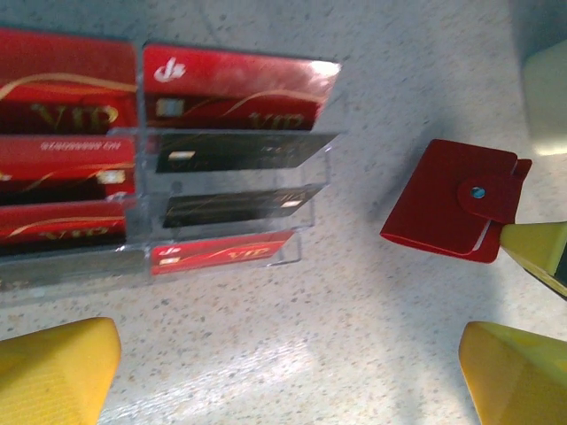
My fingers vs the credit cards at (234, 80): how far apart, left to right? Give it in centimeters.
2.4 centimeters left
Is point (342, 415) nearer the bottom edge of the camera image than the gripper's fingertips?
yes
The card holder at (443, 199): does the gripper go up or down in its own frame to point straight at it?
down
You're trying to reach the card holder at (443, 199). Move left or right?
right
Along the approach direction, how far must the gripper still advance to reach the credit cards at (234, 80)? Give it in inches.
3.5 inches
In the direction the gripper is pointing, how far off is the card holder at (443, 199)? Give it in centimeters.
18.3 centimeters
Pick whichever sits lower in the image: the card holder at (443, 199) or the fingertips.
the fingertips
